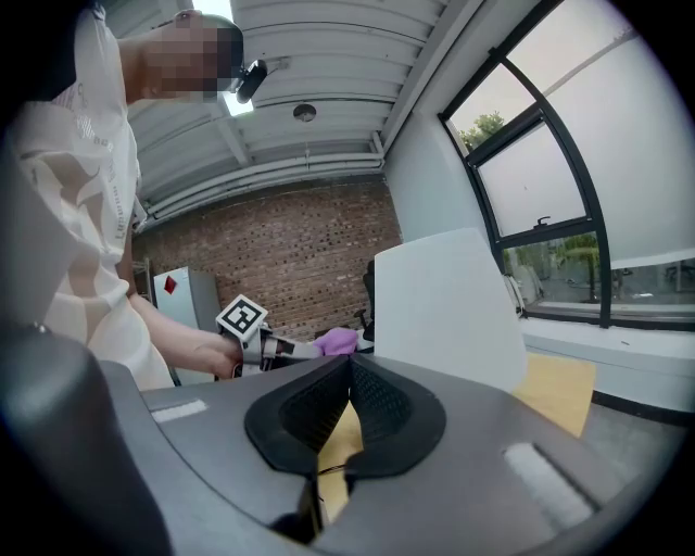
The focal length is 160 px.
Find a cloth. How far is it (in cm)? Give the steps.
Position in the image: (339, 340)
Edges: (314, 342), (357, 340)
Size in pixels = √((357 − 314)² + (342 − 340)²) = 43 px
Actual size ≈ 8.5 cm
Distance from the camera = focal length × actual size ÷ size in pixels = 160 × 8.5 ÷ 43 = 31.6 cm
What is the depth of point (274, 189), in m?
2.025
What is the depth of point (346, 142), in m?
1.984
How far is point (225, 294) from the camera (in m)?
1.837
